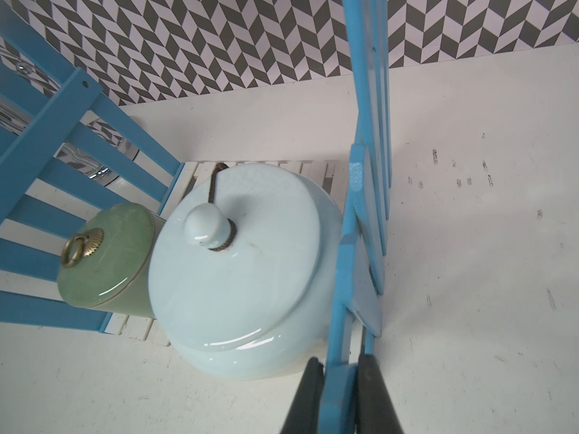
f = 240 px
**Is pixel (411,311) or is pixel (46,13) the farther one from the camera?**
Pixel (46,13).

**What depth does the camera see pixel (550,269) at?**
Somewhere near 18.3 centimeters.

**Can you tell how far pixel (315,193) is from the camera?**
About 14.6 centimeters from the camera.

